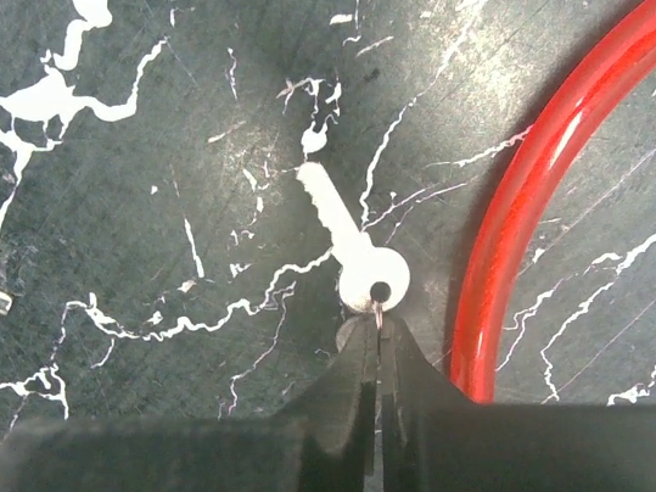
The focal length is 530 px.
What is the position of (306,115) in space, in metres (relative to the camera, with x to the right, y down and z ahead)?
(-0.005, -0.032, 0.131)

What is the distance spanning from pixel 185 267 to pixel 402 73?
0.077 m

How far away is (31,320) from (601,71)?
164 mm

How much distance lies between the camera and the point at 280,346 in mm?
159

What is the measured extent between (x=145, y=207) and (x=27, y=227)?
0.032 m

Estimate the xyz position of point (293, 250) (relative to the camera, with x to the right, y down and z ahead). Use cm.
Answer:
(-0.9, 0.1, 14.6)

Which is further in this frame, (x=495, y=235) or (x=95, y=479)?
(x=495, y=235)

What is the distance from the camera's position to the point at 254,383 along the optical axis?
0.165 m

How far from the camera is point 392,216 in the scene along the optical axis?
0.140 meters

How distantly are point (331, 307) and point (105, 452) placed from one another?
12.0 centimetres

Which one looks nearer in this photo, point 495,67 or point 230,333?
point 495,67

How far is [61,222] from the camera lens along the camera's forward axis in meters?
0.146

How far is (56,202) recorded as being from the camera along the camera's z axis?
144 mm

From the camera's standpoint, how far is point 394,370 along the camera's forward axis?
0.100 meters

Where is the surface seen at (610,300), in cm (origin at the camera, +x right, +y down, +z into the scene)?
(8.4, 1.6, 14.7)

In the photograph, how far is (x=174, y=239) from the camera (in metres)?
0.147

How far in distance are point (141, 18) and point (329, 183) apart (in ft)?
0.184

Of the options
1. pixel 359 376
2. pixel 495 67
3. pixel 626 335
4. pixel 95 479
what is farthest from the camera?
pixel 626 335

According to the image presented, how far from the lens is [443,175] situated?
135mm

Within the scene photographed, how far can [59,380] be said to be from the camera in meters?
0.168

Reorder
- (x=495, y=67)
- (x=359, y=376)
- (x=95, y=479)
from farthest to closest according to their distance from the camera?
(x=495, y=67) > (x=359, y=376) > (x=95, y=479)

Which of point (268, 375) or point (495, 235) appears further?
point (268, 375)

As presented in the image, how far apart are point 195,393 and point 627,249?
136 millimetres
